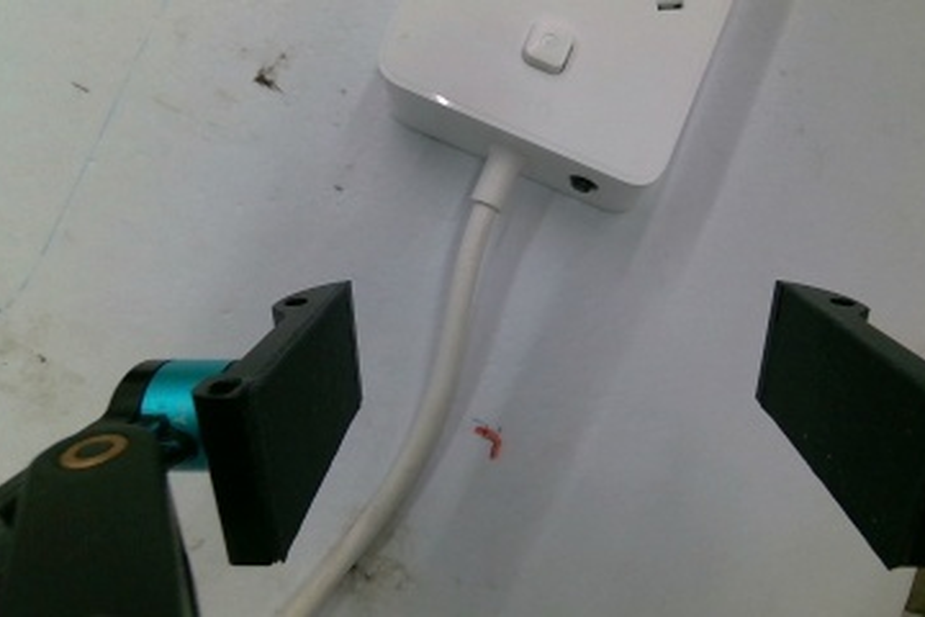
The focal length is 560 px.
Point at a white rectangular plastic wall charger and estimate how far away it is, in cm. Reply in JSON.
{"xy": [551, 78], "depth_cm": 15.5}
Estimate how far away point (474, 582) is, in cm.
17.1
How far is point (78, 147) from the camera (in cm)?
17.6
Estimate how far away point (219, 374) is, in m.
0.073
